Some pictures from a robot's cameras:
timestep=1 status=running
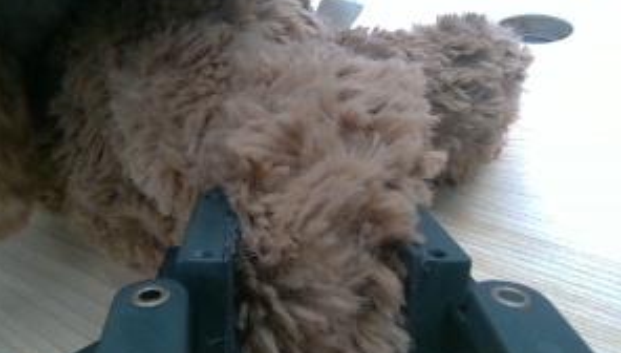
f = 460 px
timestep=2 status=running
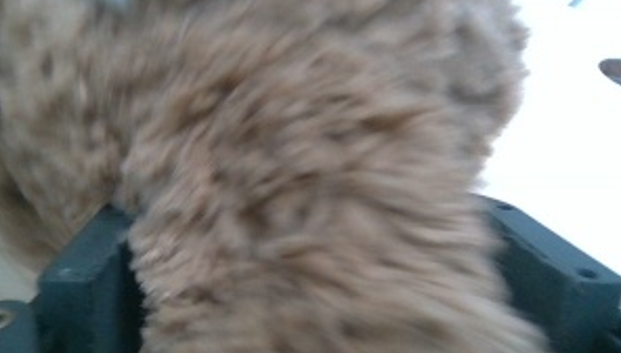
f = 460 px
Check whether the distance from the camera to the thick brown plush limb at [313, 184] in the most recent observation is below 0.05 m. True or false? False.
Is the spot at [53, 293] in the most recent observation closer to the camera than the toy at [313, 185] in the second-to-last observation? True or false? True.
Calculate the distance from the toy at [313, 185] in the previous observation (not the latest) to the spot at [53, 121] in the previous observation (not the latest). 0.122 m.
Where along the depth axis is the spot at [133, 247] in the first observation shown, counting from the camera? 0.142 m.
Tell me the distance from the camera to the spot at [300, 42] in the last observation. 0.077 m.
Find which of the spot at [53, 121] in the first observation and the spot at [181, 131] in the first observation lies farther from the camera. The spot at [53, 121] in the first observation.
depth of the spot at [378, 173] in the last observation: 0.072 m.
